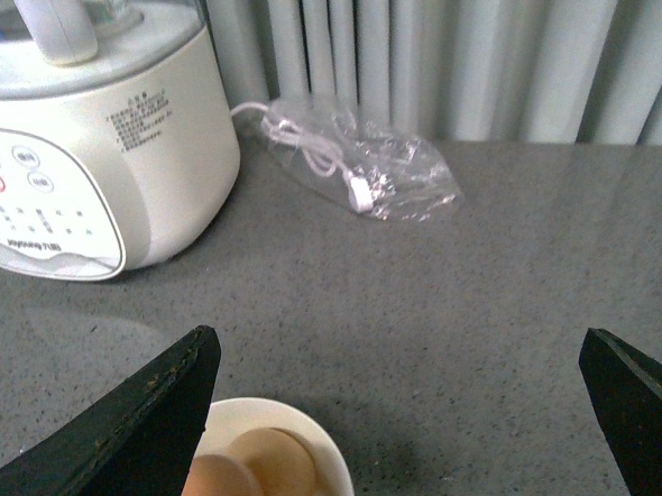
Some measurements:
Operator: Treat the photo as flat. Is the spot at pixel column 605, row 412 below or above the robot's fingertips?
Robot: Below.
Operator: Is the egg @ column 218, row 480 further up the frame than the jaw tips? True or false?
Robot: False.
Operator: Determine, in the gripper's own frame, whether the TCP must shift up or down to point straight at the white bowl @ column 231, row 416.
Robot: Down.
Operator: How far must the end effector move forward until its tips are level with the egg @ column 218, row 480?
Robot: Around 30 millimetres.
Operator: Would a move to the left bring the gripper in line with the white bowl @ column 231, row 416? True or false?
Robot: True.
